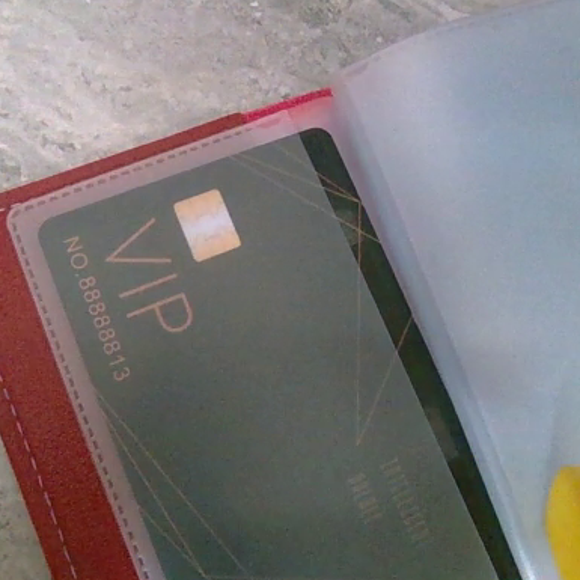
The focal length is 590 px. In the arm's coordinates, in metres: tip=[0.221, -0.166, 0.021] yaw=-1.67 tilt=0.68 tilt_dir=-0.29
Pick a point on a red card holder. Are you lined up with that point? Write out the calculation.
Red card holder: at (9, 353)
Where the gripper would land if it went straight down: (247, 497)
Gap right in the picture ~ -0.039 m
Gap up in the picture ~ 0.023 m
Picture right, in the arm's axes = (cos(yaw), sin(yaw)) = (cos(-1.67), sin(-1.67)) = (-0.099, -0.995)
Picture up, in the arm's axes = (-sin(yaw), cos(yaw)) = (0.995, -0.099)
Move = gap right * picture right + gap up * picture up = -0.039 * (-0.099, -0.995) + 0.023 * (0.995, -0.099) = (0.027, 0.037) m
Target = tip + move = (0.221, -0.166) + (0.027, 0.037) = (0.248, -0.129) m
Distance to move = sqrt(0.027**2 + 0.037**2) = 0.046 m
Lined up (within 0.02 m)? 0.046 >= 0.02, so no
